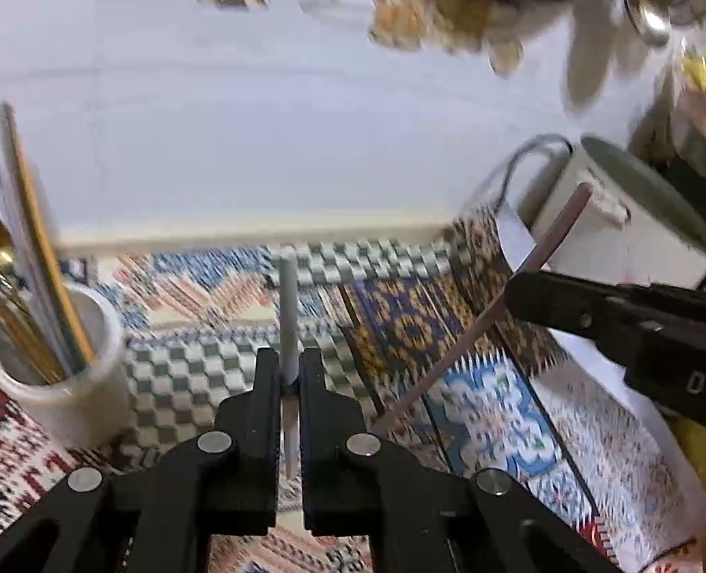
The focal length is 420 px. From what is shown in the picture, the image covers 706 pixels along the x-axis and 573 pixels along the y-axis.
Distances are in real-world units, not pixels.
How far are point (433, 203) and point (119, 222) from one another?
13.99 inches

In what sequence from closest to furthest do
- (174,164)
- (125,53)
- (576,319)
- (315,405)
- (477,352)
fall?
(315,405)
(576,319)
(125,53)
(174,164)
(477,352)

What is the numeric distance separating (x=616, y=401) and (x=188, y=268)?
1.458 feet

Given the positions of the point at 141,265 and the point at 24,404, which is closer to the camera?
the point at 24,404

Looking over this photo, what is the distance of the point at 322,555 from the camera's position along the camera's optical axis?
25.1 cm

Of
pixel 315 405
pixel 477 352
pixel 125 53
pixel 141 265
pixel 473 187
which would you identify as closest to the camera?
pixel 315 405

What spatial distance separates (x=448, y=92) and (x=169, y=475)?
414mm

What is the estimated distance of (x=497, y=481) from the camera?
72 millimetres

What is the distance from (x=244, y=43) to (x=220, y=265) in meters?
0.21

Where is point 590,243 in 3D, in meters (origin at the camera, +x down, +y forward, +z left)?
(-0.044, 0.430, -0.278)

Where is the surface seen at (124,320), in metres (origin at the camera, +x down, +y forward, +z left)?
(0.034, 0.333, 0.201)

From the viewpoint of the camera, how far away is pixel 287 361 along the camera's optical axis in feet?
0.39

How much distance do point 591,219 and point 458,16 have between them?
0.26m

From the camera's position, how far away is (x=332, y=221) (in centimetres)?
44.9

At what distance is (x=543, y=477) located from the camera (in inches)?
13.41

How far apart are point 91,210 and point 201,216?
10.8 cm

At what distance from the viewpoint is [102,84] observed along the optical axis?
247 millimetres

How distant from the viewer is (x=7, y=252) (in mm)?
197

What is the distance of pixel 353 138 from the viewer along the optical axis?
38.3cm

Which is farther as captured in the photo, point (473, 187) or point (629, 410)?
point (473, 187)

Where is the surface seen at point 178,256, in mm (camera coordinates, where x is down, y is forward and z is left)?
(-28, 375, 166)

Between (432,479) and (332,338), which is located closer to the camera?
(432,479)

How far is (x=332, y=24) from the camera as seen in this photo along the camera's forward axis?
11.39 inches
